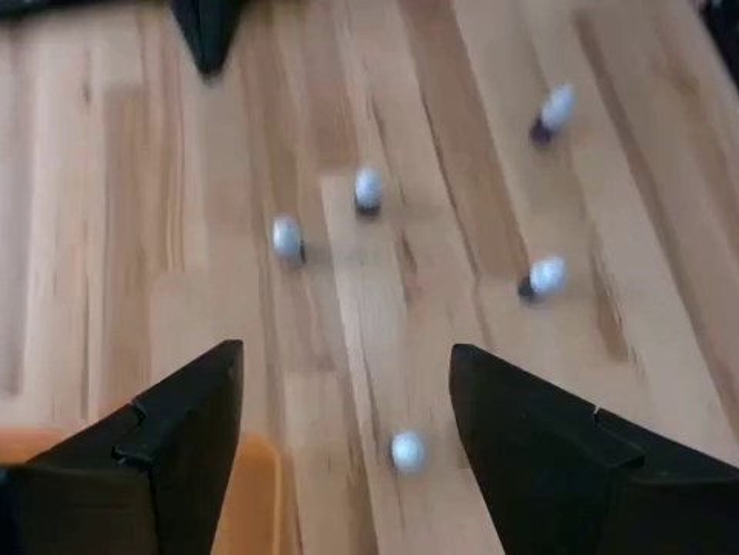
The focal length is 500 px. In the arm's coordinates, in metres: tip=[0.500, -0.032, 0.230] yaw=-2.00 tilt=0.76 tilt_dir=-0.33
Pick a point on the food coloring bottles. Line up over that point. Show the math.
Food coloring bottles: pixel (365, 188)
Where the gripper would land: (366, 452)
Error right in the image ≈ 0.008 m
Error up in the image ≈ 0.155 m
Image right, in the arm's axes = (cos(yaw), sin(yaw)) = (cos(-2.00), sin(-2.00)) = (-0.416, -0.909)
Image up, in the arm's axes = (-sin(yaw), cos(yaw)) = (0.909, -0.416)
Move = error right * image right + error up * image up = 0.008 * (-0.416, -0.909) + 0.155 * (0.909, -0.416) = (0.138, -0.072) m
New position = tip + move = (0.500, -0.032) + (0.138, -0.072) = (0.638, -0.104) m
Length of the move = sqrt(0.138^2 + (-0.072)^2) = 0.156 m
Already lined up (within 0.02 m)? 0.156 >= 0.02, so no
